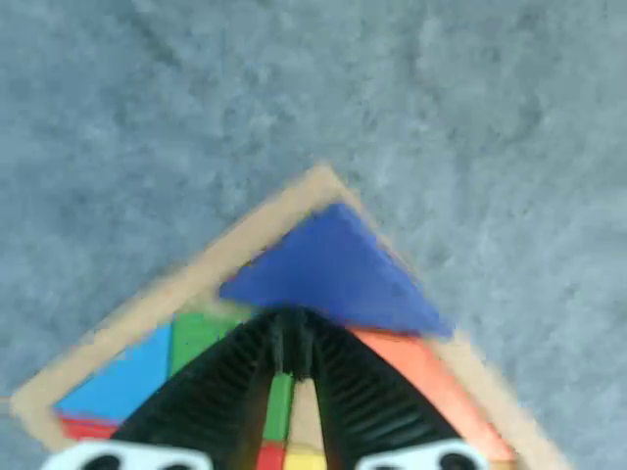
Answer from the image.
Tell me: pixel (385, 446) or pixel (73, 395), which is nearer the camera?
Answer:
Of pixel (385, 446) and pixel (73, 395), the lower depth value goes to pixel (385, 446).
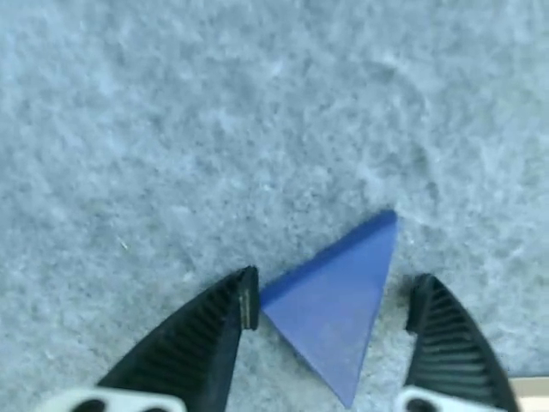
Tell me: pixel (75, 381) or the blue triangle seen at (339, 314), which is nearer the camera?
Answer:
Of pixel (75, 381) and the blue triangle seen at (339, 314), the lower depth value goes to the blue triangle seen at (339, 314).
